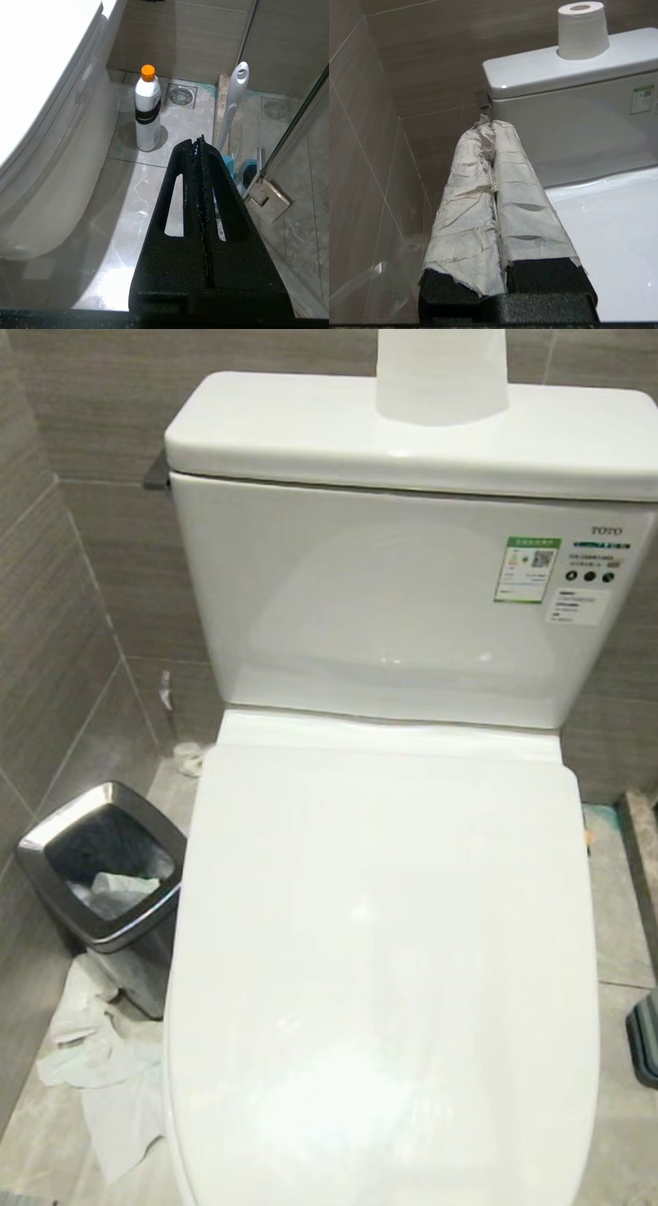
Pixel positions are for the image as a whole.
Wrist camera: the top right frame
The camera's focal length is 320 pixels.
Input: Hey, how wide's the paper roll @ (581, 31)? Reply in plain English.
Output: I'd put it at 103 mm.
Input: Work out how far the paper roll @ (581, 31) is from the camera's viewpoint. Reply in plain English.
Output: About 683 mm.
